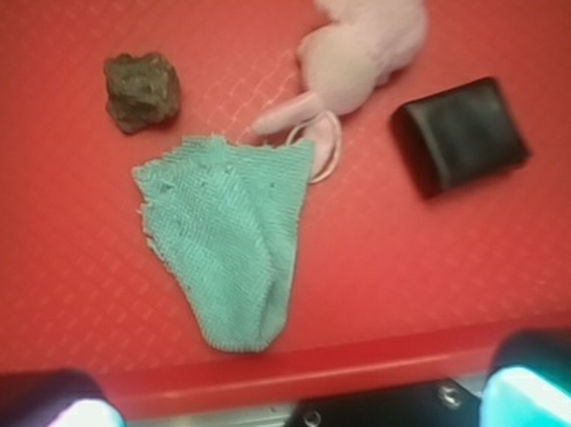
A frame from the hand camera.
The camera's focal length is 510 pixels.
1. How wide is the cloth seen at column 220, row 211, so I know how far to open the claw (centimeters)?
~6.3 cm.
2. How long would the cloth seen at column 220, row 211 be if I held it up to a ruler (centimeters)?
~8.8 cm.
